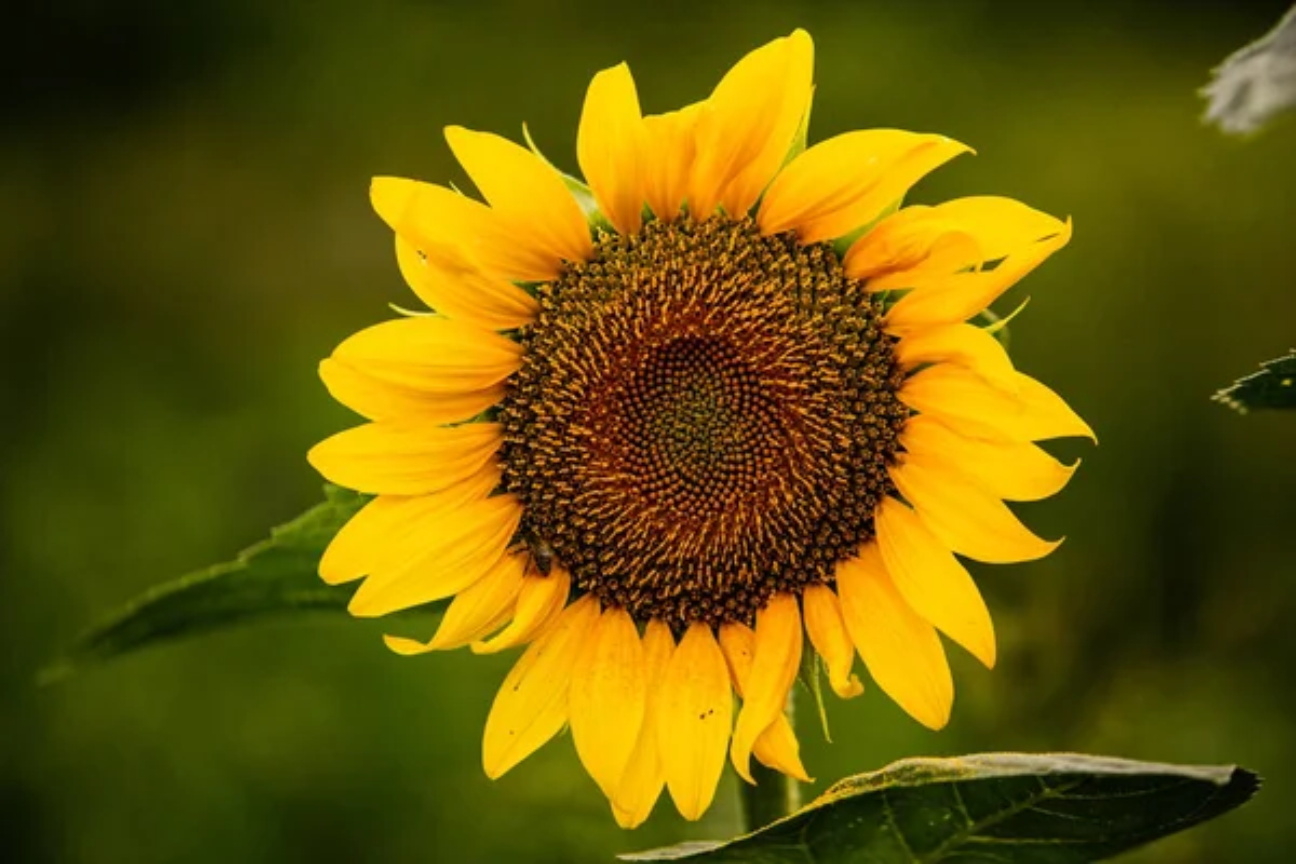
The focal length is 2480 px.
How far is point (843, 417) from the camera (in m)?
0.604
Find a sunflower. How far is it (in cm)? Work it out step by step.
Pixel: (694, 426)
Endpoints: (389, 640), (1024, 206)
Span in the image = √((1024 - 389)² + (640 - 206)²) = 769 px
Physical span ≈ 18.7 cm
Distance = focal length × physical span / span in the image = 2480 × 18.7 / 769 = 60.3 cm
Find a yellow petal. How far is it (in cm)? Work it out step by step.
Pixel: (945, 240)
Endpoints: (843, 264), (1063, 223)
Span in the image = √((1063 - 843)² + (264 - 223)²) = 224 px
Physical span ≈ 5.2 cm
Distance = focal length × physical span / span in the image = 2480 × 5.2 / 224 = 57.6 cm
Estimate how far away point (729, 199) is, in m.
0.599
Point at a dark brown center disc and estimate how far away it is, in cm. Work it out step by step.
Pixel: (700, 420)
Endpoints: (584, 588), (821, 247)
Span in the image = √((821 - 584)² + (588 - 247)²) = 415 px
Physical span ≈ 10.3 cm
Distance = focal length × physical span / span in the image = 2480 × 10.3 / 415 = 61.6 cm
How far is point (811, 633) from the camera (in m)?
0.601
